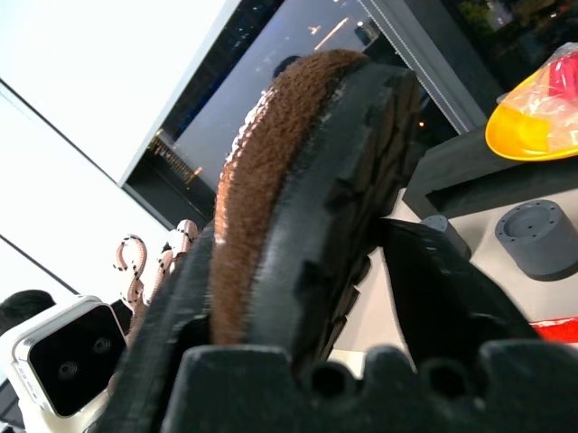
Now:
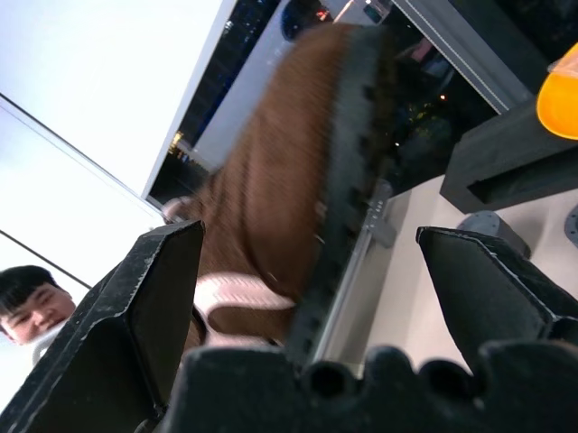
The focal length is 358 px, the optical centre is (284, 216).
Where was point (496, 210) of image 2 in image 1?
[448, 218]
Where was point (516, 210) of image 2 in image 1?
[464, 218]
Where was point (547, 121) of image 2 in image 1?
[493, 143]
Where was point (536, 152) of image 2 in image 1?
[483, 168]
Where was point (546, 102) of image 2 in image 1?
[494, 127]
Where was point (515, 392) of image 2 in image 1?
on the gripper
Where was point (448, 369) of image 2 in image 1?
on the gripper
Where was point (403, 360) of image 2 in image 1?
on the gripper
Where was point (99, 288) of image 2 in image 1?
on the gripper
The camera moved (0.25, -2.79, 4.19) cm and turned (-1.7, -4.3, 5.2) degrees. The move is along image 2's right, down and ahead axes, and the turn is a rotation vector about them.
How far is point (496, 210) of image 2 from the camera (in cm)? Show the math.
In image 1: (448, 218)
Lens distortion: small
Without the rotation = (448, 218) rotated by (1.7, 4.3, -5.2) degrees = (481, 191)
Shift in y = 191 - 210 = -19 px
Pixels from centre = 191 - 216 = -25 px
Depth = (focal length × move down - pixels from centre × move ahead) / shift = (358 × (-2.79) - (-25) × 4.19) / (-19) = (-998.82 - (-104.75)) / (-19) = -894.07 / (-19) = 47.1 cm
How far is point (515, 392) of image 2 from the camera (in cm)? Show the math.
In image 1: it moves with the camera, so can't triangulate
Estimated depth ≈ 4.4 cm
